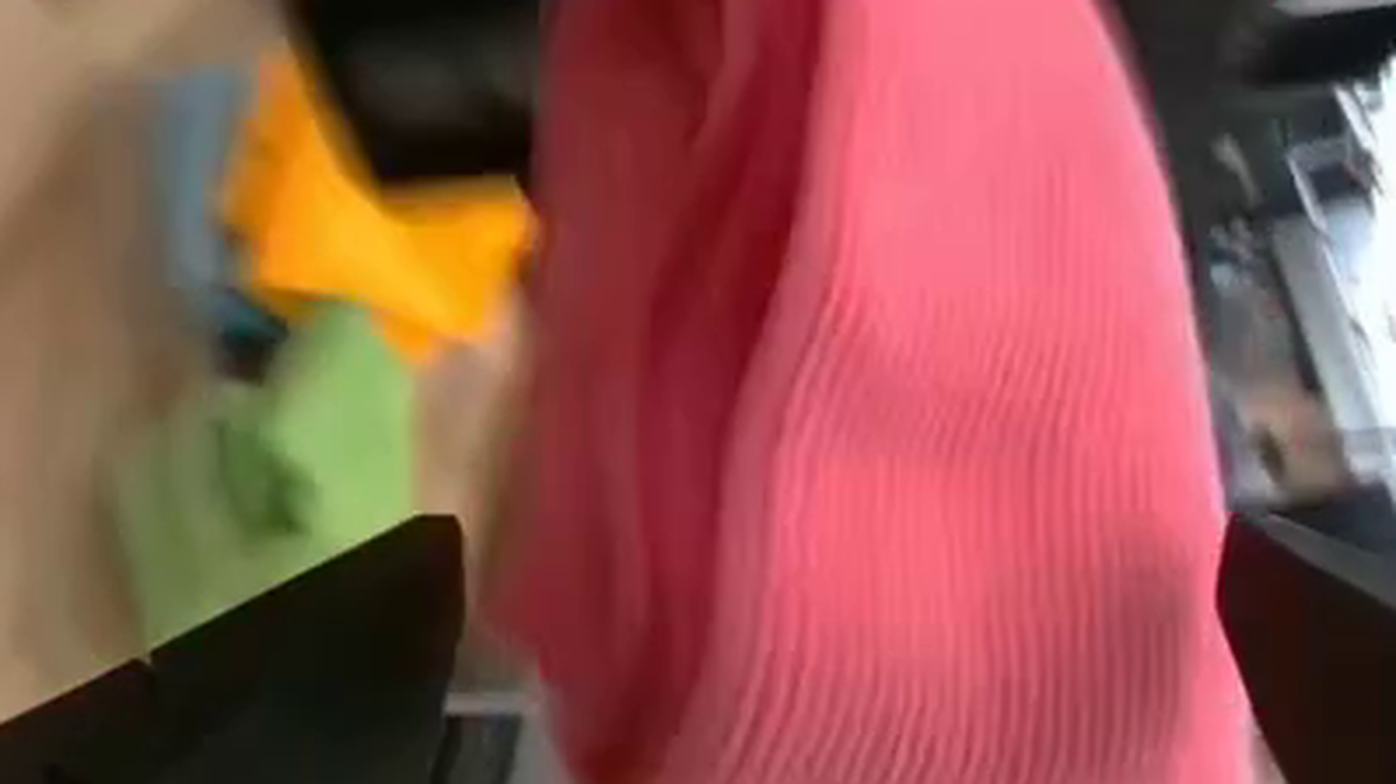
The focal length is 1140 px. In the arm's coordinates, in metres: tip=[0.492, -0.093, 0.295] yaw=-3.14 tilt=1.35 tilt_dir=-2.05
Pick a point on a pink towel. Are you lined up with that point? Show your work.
Pink towel: at (848, 327)
Where the gripper would land if lowered vertically: (863, 554)
Gap right in the image ≈ -0.021 m
Gap up in the image ≈ 0.010 m
Image right, in the arm's axes = (cos(yaw), sin(yaw)) = (cos(-3.14), sin(-3.14)) = (-1.000, -0.002)
Image up, in the arm's axes = (-sin(yaw), cos(yaw)) = (0.002, -1.000)
Move = gap right × image right + gap up × image up = -0.021 × (-1.000, -0.002) + 0.010 × (0.002, -1.000) = (0.021, -0.010) m
Target = tip + move = (0.492, -0.093) + (0.021, -0.010) = (0.513, -0.103) m
Distance to move = √(0.021² + (-0.010)²) = 0.023 m
Lined up (within 0.02 m)? 0.023 ≥ 0.02, so no
